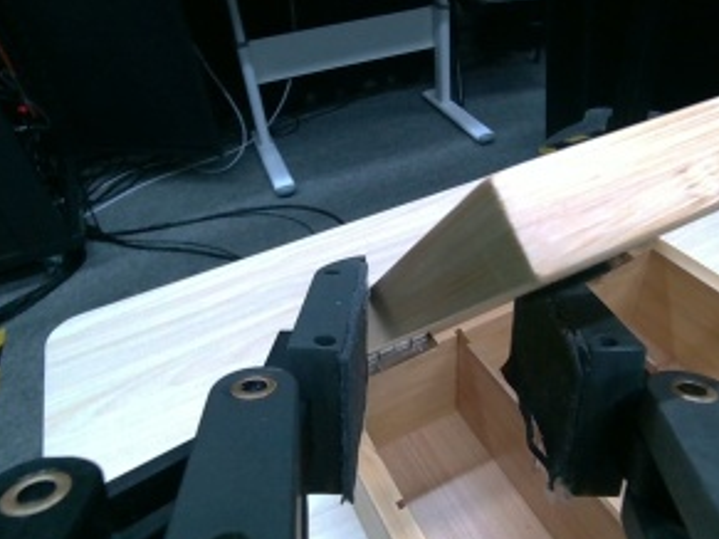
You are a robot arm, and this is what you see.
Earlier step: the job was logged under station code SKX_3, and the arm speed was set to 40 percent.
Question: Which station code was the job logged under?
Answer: The job was logged under station code SKX_3.

Question: depth from camera for the open box at pixel (455,473)
Answer: 29 cm

Question: Tell me the distance from the viewpoint to the spot at pixel (67,315).
Answer: 147 cm

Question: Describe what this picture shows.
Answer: A black two-fingered gripper is at a hinged box with its lid raised, on a pale table in a room with a dark carpet and cables on the floor.

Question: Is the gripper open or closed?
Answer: Open

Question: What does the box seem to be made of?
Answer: Light-coloured wood

